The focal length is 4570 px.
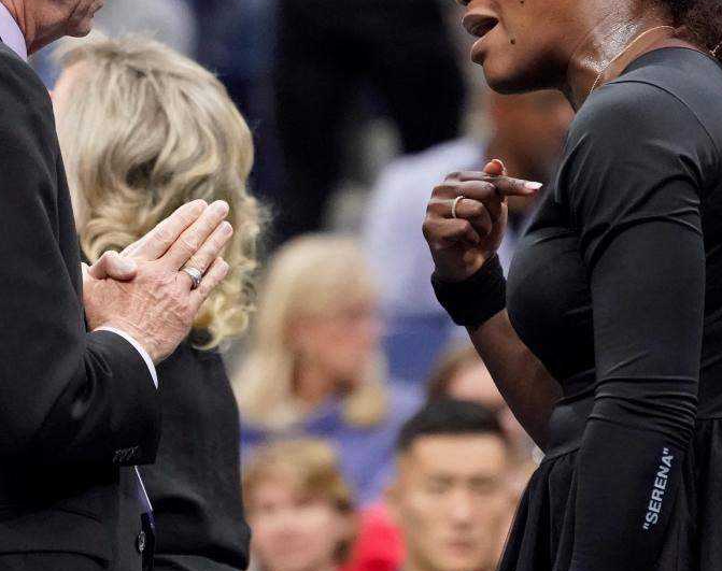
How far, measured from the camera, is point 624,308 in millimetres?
5459

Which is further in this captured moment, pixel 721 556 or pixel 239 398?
pixel 239 398

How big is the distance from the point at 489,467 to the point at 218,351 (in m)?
2.84

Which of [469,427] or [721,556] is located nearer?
[721,556]

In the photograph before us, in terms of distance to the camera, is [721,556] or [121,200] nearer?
[721,556]

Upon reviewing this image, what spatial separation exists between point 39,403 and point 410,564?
14.2 ft

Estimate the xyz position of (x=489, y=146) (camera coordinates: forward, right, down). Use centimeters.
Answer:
(1369, 38, -42)

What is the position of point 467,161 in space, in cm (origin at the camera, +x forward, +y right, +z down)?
(1407, 33, -38)

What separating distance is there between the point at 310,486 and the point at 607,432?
5494 mm

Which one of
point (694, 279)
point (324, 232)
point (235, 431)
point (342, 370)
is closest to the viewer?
point (694, 279)

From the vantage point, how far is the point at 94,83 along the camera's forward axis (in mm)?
7260

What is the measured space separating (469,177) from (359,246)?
743 centimetres

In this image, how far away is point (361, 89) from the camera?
16.3m

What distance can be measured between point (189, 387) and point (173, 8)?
29.4 ft

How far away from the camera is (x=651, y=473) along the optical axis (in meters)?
5.44

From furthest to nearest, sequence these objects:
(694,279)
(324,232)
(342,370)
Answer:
(324,232) > (342,370) > (694,279)

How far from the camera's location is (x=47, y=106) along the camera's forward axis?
5527 mm

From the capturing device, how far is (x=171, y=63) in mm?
7373

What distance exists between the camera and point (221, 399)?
7.03 metres

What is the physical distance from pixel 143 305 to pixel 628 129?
687mm

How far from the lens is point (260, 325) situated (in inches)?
533

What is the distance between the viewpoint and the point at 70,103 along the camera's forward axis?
7260 mm

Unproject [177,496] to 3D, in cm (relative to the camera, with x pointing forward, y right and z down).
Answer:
(680, -27, 31)
